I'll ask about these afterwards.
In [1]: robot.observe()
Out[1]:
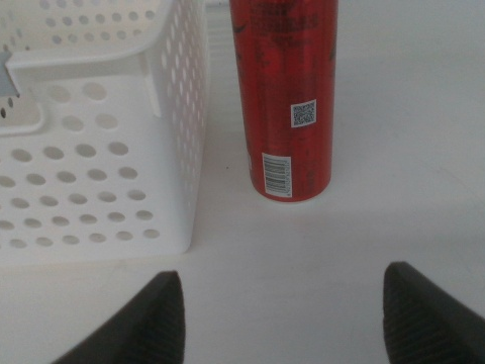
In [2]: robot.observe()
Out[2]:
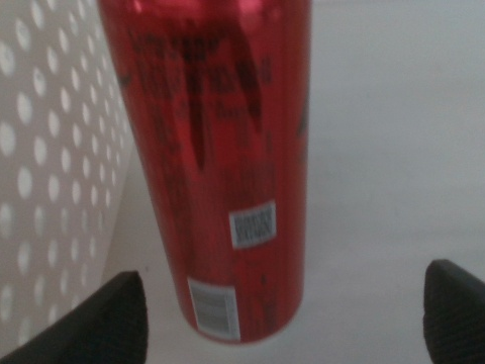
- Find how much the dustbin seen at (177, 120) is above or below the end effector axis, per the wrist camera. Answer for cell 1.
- up 15mm
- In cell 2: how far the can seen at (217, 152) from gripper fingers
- 45mm
